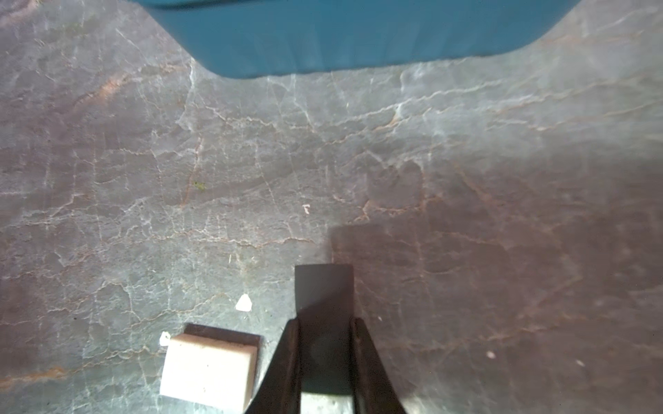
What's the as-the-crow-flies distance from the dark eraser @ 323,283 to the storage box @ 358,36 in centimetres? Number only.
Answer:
10.7
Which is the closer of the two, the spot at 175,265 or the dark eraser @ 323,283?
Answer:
dark eraser @ 323,283
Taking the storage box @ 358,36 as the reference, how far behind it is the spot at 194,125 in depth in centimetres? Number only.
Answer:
4.0
